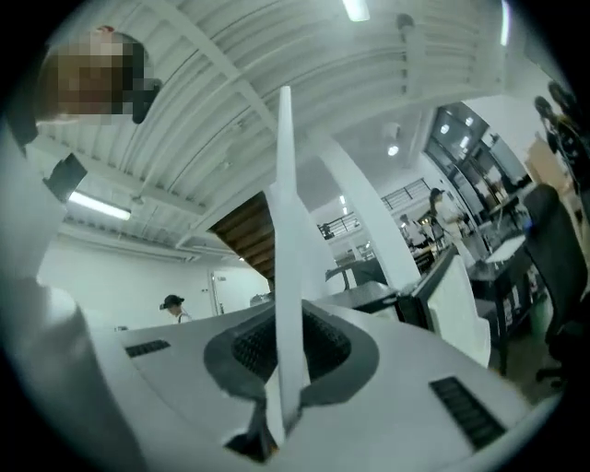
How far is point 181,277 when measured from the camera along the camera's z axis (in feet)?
8.345

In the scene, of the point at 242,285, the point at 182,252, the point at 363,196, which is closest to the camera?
the point at 363,196

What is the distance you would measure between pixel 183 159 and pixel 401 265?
235.7 cm

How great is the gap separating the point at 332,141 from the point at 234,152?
114.9cm

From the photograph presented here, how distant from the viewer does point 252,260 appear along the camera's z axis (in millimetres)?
2977

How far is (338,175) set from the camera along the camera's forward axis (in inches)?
47.35

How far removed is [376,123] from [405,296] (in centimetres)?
203.8

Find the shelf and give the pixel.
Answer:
[288,230]

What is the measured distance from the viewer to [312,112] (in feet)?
4.242

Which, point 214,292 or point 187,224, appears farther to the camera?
point 214,292

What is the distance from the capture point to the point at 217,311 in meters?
2.998

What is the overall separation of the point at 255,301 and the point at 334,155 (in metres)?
2.631

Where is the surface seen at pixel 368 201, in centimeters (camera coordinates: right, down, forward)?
(59.8, -26.3, 103.5)

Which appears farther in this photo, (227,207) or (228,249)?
(228,249)

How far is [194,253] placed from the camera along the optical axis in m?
2.659

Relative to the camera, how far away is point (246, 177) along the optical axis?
172.3 centimetres

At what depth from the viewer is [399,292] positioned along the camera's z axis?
0.655 ft

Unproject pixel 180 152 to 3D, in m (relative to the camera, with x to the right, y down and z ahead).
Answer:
(-1.280, -0.910, 1.157)
